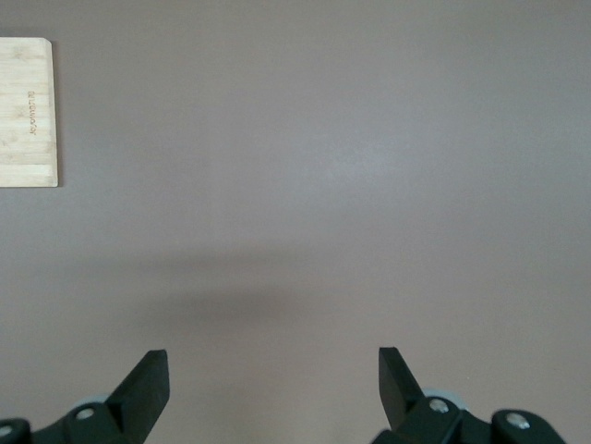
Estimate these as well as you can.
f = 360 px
[request] Give the depth of the spot at pixel (15, 265) relative to the camera. (in inches) Round it.
[reply] 24
[request] Estimate depth: the spot at pixel (252, 333). (in inches) Round it.
[reply] 24
[request] Give me the range from the camera to the spot at pixel (152, 316). (in inches) Round it.
[reply] 24
[request] How far into the scene is the spot at pixel (367, 149), counting from the camera, in inches? Round it.
[reply] 23
[request] What's the z-distance of the spot at pixel (476, 118) from the camera, in inches? Round it.
[reply] 23
[request] How far from the camera would you say the spot at pixel (191, 78) is, in inches? Round it.
[reply] 23
